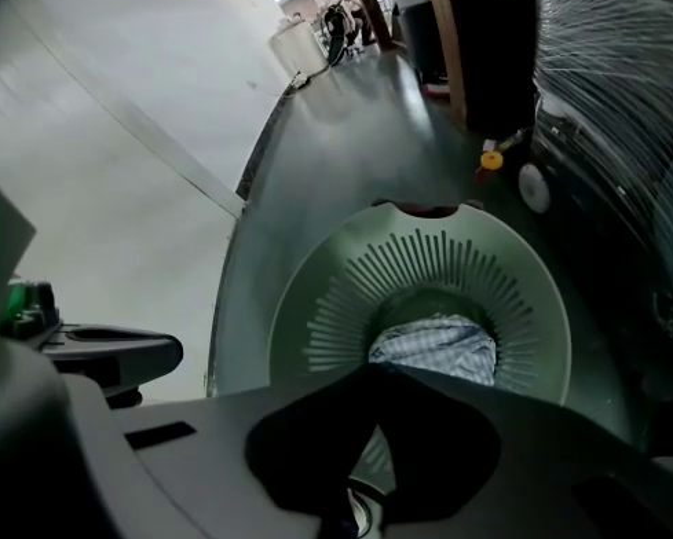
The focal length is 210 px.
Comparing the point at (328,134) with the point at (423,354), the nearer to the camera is the point at (423,354).
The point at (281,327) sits 28 cm from the camera.
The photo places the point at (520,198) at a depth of 41 cm.
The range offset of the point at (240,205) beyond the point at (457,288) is 73 cm.
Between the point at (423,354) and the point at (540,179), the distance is 46 cm.
